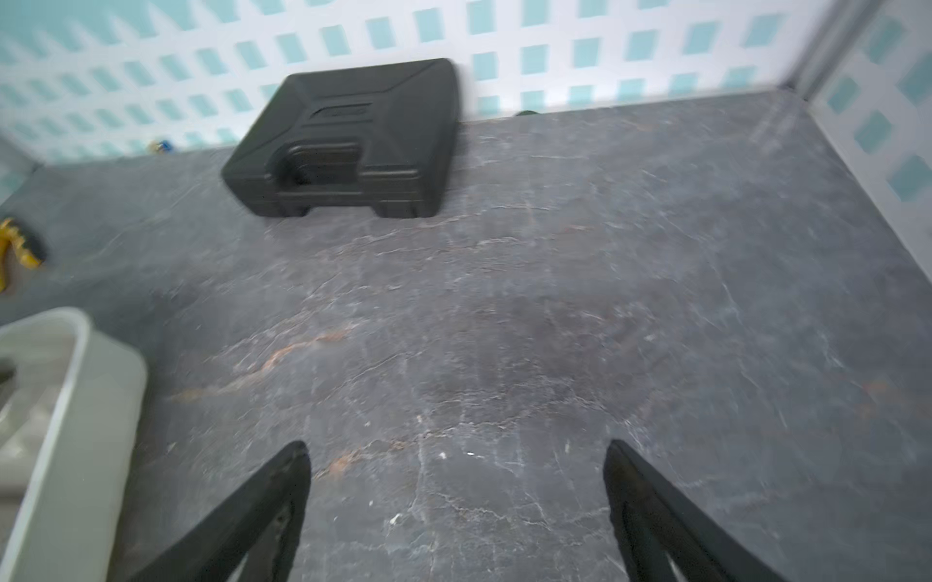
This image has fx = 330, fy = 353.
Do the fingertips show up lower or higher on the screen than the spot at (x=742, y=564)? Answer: Higher
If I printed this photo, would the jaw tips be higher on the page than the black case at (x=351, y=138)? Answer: No
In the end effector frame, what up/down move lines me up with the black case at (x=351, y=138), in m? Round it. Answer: Up: 0.06 m
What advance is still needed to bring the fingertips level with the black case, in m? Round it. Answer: ~0.29 m
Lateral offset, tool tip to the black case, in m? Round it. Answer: Left: 0.11 m
